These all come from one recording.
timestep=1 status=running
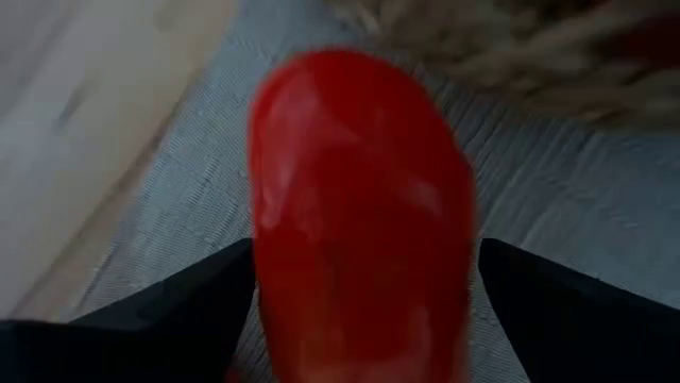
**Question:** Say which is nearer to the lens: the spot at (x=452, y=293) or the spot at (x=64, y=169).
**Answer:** spot at (x=452, y=293)

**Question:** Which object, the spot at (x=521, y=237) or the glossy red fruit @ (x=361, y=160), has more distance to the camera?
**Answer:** spot at (x=521, y=237)

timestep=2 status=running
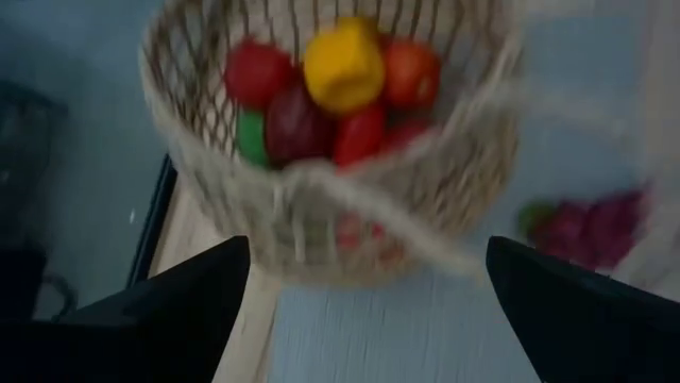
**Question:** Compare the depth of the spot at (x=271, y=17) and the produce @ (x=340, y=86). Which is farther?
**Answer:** spot at (x=271, y=17)

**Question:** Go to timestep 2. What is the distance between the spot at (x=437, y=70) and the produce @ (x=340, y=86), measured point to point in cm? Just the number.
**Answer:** 11.2

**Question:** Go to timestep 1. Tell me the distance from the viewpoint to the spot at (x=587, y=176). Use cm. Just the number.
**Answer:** 12.5

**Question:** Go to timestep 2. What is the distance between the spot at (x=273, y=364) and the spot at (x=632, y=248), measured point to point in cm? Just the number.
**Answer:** 39.8

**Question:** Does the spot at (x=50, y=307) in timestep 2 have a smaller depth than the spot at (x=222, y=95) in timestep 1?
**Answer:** nope

